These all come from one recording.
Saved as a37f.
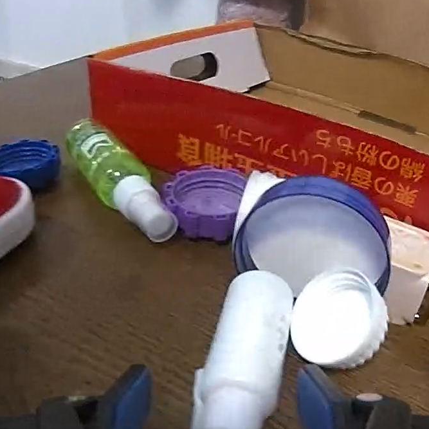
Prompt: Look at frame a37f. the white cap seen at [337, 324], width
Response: 3.9 centimetres

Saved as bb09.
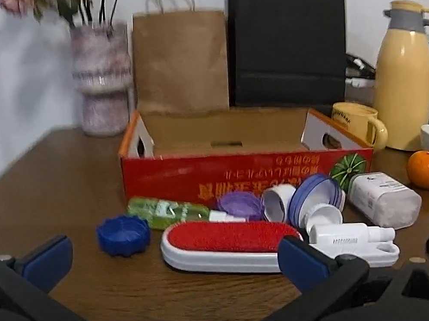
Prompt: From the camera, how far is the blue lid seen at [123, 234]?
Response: 31.2 centimetres

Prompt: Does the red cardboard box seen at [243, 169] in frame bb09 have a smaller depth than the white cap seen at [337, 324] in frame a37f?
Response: no

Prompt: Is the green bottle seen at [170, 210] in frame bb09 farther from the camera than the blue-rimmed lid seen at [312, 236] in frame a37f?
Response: yes

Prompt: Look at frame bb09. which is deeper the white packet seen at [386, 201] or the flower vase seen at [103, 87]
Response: the flower vase

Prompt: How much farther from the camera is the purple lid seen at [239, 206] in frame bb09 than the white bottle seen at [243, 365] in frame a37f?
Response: 20.3 centimetres

